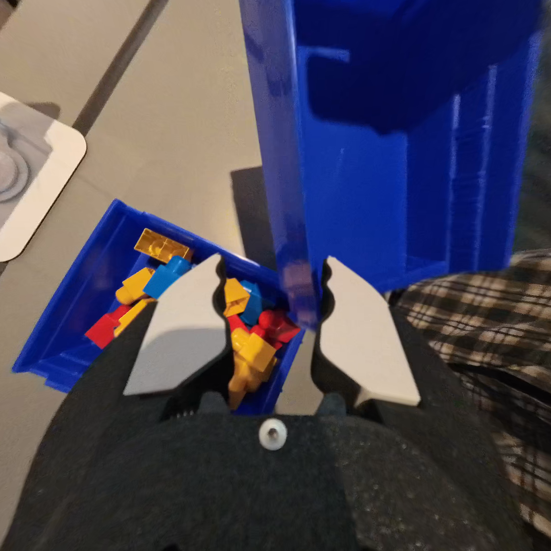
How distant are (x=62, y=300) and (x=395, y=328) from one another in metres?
0.336

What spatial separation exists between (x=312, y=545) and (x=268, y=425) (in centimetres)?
1.9

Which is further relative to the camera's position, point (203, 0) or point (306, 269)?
point (203, 0)

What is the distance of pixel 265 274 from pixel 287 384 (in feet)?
0.665

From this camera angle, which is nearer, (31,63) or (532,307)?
(532,307)

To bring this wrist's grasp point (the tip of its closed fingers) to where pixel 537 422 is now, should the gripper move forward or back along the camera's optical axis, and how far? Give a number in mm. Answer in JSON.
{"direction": "forward", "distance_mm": 134}

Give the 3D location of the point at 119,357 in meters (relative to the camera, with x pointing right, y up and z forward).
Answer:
(-0.046, -0.024, 0.069)

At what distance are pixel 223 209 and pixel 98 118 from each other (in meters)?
0.243

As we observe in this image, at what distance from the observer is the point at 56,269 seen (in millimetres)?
346

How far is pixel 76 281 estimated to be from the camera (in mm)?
269

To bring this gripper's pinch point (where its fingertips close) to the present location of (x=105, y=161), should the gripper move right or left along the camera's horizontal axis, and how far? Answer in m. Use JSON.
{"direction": "left", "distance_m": 0.271}

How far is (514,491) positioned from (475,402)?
0.098m

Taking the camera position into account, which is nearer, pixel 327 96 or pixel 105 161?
pixel 327 96

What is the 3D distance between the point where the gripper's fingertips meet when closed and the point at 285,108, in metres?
0.090

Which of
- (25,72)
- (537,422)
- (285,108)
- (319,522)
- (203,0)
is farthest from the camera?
(203,0)

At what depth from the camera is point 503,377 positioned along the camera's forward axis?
12.66 inches

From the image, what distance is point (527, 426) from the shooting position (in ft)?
0.934

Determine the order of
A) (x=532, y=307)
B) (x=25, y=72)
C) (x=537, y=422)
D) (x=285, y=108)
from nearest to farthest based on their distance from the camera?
(x=285, y=108) → (x=537, y=422) → (x=532, y=307) → (x=25, y=72)

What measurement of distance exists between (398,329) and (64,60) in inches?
23.73

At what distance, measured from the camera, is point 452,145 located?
234 millimetres

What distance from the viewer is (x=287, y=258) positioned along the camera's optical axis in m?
0.189

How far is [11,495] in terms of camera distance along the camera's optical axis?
0.312 meters

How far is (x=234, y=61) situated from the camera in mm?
416

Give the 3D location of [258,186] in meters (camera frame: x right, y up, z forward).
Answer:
(-0.030, 0.156, 0.405)

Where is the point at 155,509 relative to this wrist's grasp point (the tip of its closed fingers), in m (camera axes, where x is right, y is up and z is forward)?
(-0.020, -0.050, -0.104)

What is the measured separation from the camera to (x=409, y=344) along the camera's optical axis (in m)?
0.076

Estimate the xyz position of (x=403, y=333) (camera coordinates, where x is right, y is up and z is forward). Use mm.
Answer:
(44, -20, 80)
